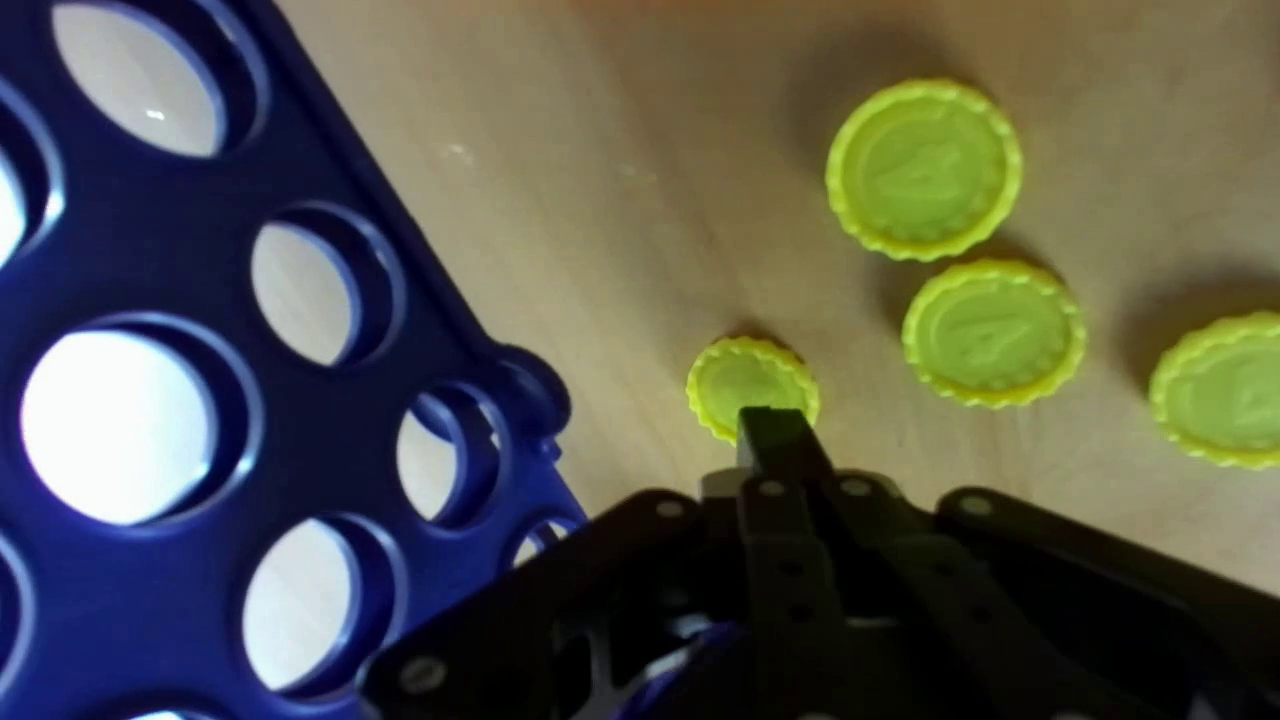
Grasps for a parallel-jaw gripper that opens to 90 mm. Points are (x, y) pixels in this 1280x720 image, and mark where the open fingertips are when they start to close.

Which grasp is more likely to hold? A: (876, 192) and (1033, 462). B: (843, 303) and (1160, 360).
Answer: B

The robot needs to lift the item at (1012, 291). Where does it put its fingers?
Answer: [[852, 321], [1157, 332]]

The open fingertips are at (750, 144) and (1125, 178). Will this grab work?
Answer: Yes

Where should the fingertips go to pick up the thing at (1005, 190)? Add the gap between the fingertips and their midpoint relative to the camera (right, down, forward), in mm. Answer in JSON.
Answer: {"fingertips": [[775, 143], [1084, 198]], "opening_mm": 53, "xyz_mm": [49, -35, 130]}

